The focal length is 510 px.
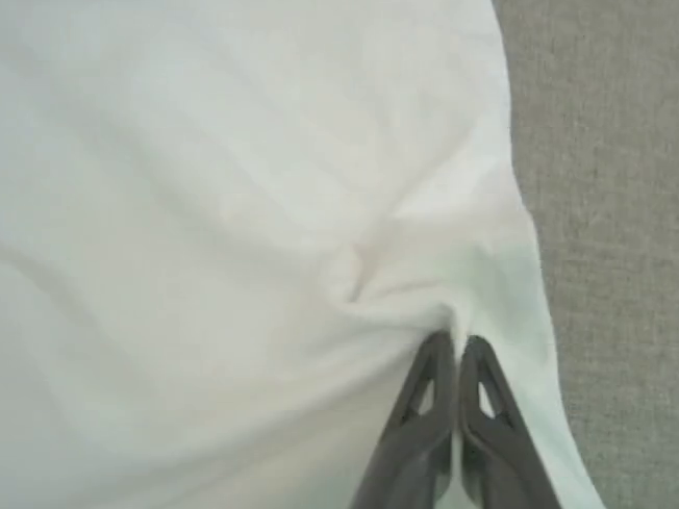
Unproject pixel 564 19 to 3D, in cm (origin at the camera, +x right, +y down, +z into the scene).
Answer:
(6.4, -6.8, 14.4)

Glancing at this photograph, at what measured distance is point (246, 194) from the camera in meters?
0.14

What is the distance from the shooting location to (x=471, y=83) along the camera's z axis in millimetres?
143

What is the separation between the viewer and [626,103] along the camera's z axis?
132 mm

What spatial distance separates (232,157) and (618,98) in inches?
4.15

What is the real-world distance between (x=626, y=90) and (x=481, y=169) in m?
0.05

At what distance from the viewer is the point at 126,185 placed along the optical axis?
149 millimetres

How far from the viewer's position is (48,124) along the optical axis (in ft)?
0.51

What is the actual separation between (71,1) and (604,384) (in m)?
0.18

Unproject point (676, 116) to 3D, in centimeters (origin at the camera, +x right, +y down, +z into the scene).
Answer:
(9.1, -3.8, 13.0)

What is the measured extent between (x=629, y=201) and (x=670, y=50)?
0.05 m

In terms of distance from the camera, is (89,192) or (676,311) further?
(89,192)

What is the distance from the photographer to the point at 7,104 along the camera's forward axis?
158 mm

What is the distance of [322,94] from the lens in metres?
0.15

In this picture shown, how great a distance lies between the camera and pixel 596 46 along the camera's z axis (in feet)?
0.46

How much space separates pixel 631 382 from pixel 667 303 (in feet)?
0.07

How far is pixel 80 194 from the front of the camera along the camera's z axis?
15.0 cm

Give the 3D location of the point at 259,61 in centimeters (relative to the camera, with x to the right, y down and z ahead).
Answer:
(-2.1, -5.3, 15.5)

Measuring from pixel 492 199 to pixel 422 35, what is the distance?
0.06 metres
